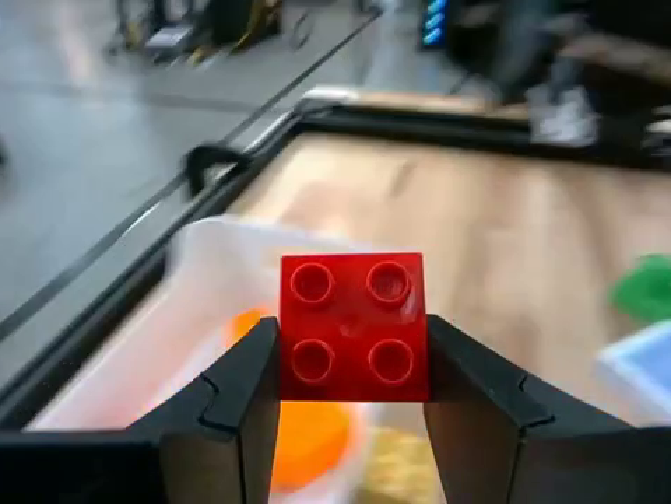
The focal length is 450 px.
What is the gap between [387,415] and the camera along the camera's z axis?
0.25m

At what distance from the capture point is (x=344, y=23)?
423.1 centimetres

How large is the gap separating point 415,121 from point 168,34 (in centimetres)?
374.1

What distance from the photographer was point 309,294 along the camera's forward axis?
97 millimetres

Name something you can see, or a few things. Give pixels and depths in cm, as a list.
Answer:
- small red plastic block (357, 325): 9.4 cm

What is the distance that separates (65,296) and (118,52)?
3.16m

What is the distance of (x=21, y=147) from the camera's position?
8.350 feet

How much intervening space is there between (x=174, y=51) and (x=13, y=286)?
8.608ft

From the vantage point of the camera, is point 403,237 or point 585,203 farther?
point 585,203

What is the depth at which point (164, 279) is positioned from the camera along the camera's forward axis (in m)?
0.33

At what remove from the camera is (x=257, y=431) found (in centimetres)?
7.4

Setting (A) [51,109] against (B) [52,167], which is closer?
(B) [52,167]

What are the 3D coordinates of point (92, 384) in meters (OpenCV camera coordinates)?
(-0.115, 0.062, 0.206)

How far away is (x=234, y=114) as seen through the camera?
9.541 ft

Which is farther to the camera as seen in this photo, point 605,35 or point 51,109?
point 51,109

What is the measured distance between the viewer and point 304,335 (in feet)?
0.31

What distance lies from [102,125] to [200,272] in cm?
300.3

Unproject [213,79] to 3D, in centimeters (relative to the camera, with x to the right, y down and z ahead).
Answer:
(-92.4, -130.2, 336.9)
